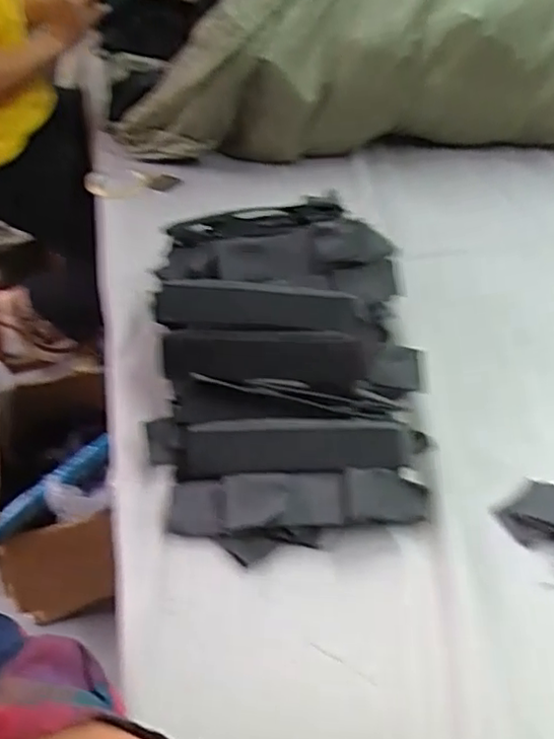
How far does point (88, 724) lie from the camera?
314 millimetres

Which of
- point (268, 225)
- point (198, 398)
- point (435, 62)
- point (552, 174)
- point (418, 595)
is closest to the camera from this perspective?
point (418, 595)

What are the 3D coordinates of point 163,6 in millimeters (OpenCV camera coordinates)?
(-266, -854, 1552)

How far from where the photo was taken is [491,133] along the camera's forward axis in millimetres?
1153

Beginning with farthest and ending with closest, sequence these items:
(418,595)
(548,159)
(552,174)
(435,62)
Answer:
(548,159) > (552,174) > (435,62) > (418,595)

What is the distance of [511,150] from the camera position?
118.3 centimetres

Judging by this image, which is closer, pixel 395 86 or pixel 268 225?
pixel 268 225

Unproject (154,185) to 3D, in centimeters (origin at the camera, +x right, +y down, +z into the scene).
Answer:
(-19.8, -29.9, 107.3)

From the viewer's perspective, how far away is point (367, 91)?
102.1 cm

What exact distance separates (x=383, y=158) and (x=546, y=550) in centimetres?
74.4

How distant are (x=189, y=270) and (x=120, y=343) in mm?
175

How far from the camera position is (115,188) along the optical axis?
1079 mm

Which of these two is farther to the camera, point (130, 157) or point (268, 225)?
point (130, 157)

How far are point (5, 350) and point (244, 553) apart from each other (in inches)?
53.89

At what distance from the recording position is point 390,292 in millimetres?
688

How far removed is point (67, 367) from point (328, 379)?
1.22 metres

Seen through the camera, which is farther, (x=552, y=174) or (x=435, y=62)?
(x=552, y=174)

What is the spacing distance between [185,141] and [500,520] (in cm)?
78.8

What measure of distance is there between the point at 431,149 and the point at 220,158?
363 mm

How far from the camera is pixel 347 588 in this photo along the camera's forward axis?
1.753 feet

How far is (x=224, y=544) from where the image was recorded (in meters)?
0.55

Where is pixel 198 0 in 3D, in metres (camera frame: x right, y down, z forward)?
(-0.184, -0.862, 1.542)

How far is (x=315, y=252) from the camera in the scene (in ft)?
2.21
